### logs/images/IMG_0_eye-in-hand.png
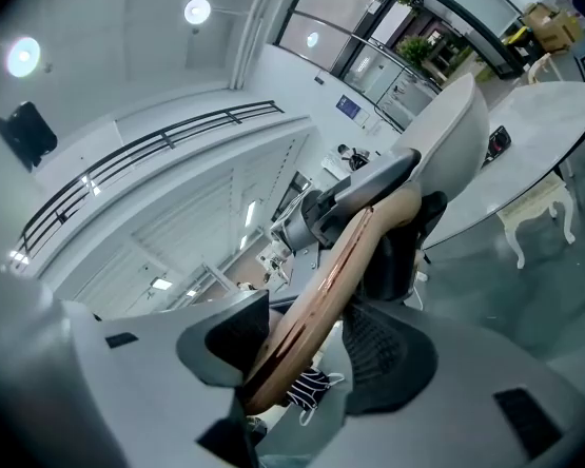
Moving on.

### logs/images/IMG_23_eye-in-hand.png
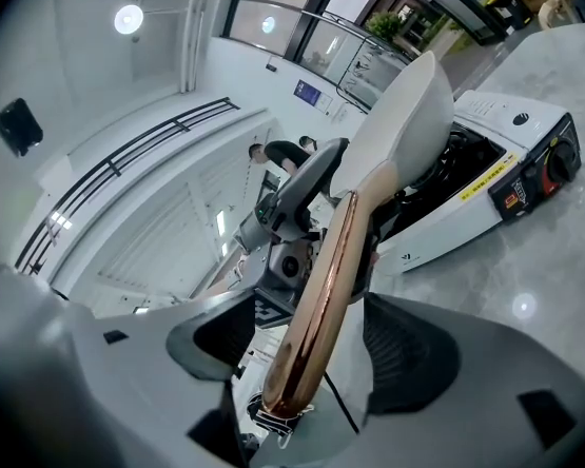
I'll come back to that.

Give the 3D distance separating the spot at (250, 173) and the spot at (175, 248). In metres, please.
About 2.32 metres.
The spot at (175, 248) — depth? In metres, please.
About 2.69 metres.
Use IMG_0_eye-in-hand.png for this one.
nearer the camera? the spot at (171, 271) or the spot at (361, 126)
The spot at (361, 126).
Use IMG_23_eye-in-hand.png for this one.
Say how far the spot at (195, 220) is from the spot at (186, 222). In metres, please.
About 0.29 metres.
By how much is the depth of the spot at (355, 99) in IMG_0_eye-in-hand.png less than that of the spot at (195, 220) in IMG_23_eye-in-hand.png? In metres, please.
0.90 metres.
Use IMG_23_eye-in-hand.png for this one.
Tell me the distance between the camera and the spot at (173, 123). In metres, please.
About 1.82 metres.
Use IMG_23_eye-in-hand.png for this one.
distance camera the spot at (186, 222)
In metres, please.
About 2.56 metres.
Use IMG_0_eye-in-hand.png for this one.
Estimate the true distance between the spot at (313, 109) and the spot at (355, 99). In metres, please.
About 0.83 metres.
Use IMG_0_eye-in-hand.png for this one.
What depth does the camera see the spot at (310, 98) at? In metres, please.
About 2.33 metres.
